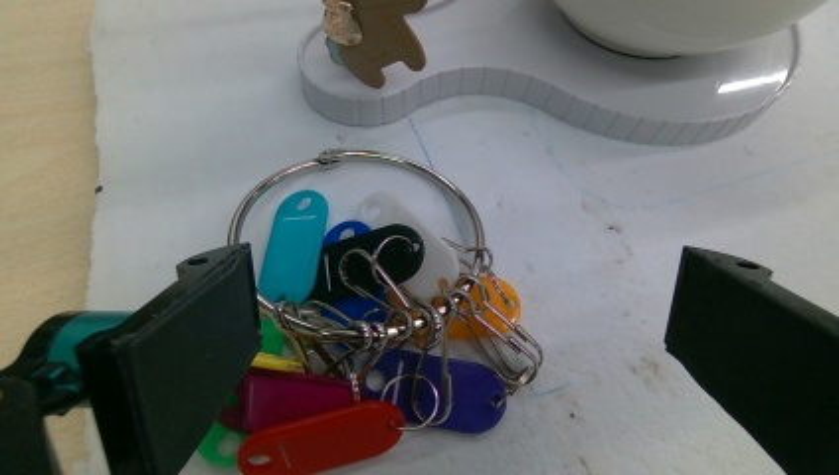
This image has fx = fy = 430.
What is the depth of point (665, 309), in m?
0.159
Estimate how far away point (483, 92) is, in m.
0.201
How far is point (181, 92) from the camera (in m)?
0.194
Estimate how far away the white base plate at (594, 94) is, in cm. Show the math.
True size ≈ 22.8 cm
Edges: (297, 53), (787, 85)
Apparent size = sqrt((787 - 297)^2 + (85 - 53)^2) = 491 px
Distance = focal length * true size / apparent size = 430 * 22.8 / 491 = 20.0 cm
